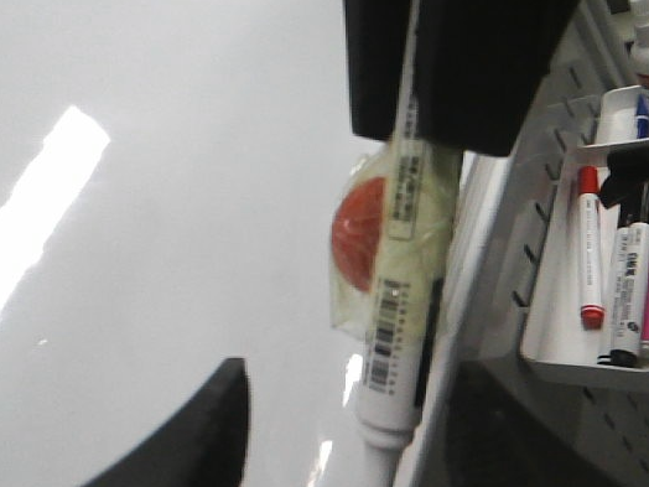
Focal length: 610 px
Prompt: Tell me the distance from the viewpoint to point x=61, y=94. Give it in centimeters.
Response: Approximately 27.7 cm

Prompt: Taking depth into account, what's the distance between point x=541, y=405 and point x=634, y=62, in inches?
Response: Approximately 11.1 in

